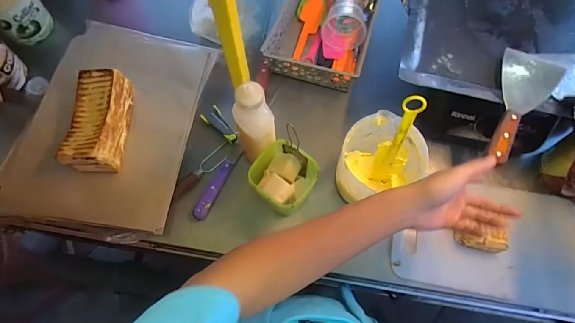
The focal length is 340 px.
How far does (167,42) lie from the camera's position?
2.394ft

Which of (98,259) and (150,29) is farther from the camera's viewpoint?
(98,259)

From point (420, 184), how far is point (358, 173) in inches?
8.26

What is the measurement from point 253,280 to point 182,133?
0.377m

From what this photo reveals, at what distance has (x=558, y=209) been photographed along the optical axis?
24.13 inches

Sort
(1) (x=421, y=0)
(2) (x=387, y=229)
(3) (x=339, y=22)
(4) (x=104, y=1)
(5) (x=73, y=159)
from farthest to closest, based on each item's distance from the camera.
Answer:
(4) (x=104, y=1)
(3) (x=339, y=22)
(1) (x=421, y=0)
(5) (x=73, y=159)
(2) (x=387, y=229)

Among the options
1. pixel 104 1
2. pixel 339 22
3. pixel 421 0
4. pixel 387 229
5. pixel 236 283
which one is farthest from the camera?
pixel 104 1

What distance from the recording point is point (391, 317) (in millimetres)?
1257

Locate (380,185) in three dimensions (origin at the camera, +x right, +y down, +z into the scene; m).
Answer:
(0.167, 0.043, 0.601)

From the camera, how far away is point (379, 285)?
0.610 m

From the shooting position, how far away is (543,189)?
25.03 inches

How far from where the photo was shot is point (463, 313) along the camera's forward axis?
1.217 m

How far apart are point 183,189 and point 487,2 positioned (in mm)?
647

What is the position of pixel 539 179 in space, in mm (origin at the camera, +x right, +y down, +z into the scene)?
(481, 34, 641)

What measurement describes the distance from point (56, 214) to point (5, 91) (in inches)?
11.32

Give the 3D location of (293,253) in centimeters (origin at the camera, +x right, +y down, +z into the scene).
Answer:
(0.6, 10.3, 37.5)

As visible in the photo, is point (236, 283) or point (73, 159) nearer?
point (236, 283)

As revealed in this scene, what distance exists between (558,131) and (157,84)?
0.755 meters

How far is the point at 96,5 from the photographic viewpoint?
2.742 ft

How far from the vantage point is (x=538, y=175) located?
2.108ft

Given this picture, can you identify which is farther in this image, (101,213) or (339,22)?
(339,22)

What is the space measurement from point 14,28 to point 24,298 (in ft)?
3.009

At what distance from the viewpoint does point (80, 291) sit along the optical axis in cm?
126.4
